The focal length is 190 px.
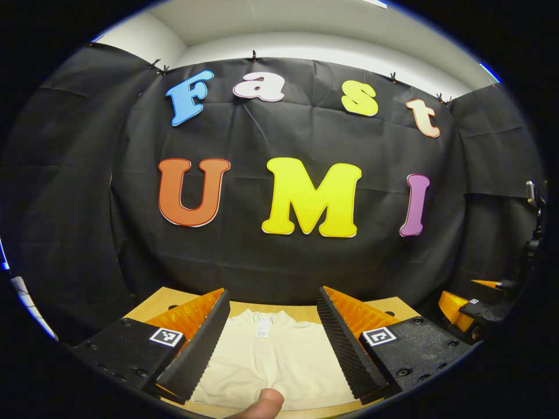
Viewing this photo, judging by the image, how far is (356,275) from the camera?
0.654 meters

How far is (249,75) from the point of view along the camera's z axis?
618 millimetres

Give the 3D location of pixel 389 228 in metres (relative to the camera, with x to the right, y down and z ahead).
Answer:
(0.421, 0.079, 0.617)

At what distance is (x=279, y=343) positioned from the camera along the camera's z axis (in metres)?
0.405

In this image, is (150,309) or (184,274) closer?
(150,309)

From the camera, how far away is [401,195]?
1.994ft

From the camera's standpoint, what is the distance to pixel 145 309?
452mm

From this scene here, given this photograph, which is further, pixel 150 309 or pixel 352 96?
pixel 352 96

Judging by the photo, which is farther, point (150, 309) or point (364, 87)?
point (364, 87)

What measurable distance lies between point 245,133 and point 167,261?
0.652m

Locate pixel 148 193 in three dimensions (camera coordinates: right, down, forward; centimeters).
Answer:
(-53.2, -7.8, 62.2)

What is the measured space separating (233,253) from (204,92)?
2.569 feet

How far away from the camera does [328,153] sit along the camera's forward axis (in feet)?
2.078

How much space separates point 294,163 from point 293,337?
0.653 meters

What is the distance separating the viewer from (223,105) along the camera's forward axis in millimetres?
626

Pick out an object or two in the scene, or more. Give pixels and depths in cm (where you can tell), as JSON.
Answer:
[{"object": "wooden table", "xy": [397, 304], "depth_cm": 56.3}, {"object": "black cloth wall", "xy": [81, 192]}]

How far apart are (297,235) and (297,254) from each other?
0.258 ft

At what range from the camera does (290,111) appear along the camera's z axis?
63.0 centimetres
